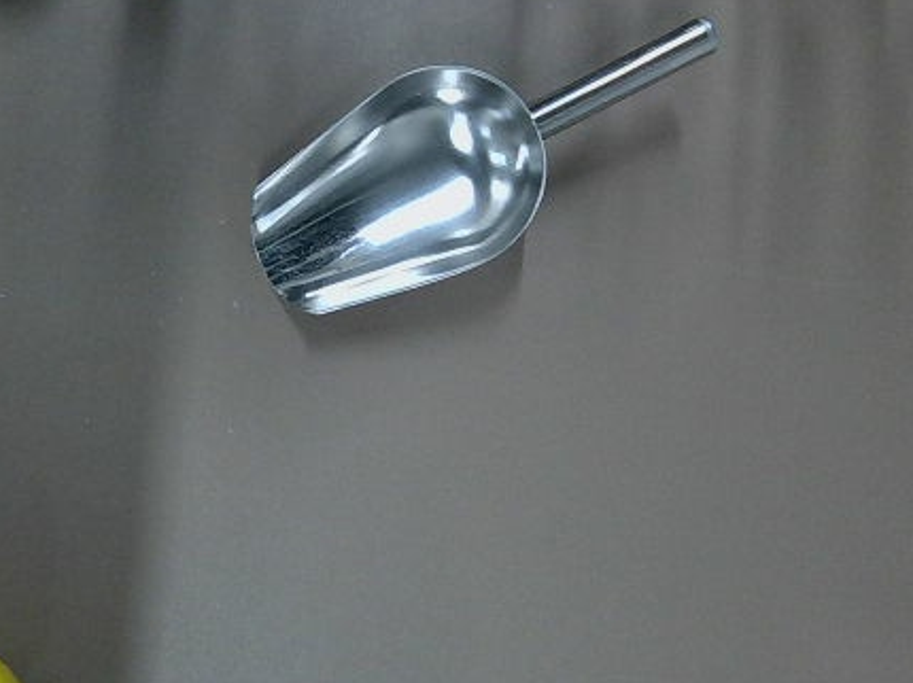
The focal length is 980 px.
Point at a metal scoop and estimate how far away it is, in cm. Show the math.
Location: (425, 183)
Endpoints: (428, 69), (534, 210)
Size in pixels = sqrt((534 - 428)^2 + (210 - 69)^2) = 176 px
Physical size ≈ 8.4 cm
Distance from the camera = focal length * physical size / size in pixels = 980 * 8.4 / 176 = 46.8 cm
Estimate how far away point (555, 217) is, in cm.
50.5
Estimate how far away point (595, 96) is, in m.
0.461
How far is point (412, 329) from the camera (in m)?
0.498
